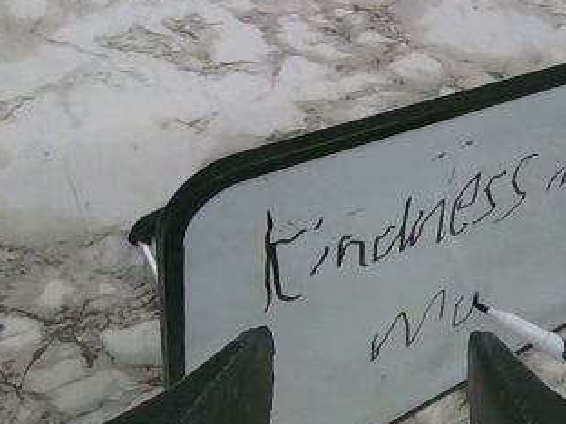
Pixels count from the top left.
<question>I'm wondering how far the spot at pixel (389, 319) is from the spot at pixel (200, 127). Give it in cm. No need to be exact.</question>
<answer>about 19 centimeters</answer>
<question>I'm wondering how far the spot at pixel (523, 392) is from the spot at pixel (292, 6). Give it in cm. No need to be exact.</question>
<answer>about 41 centimeters</answer>
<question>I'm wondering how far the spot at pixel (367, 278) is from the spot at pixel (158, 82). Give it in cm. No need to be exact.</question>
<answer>about 23 centimeters</answer>
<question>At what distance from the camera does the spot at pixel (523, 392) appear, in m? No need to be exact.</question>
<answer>about 0.10 meters</answer>
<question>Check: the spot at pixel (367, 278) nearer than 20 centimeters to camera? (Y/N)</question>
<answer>N</answer>
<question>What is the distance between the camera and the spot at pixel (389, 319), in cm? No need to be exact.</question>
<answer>about 27 centimeters</answer>
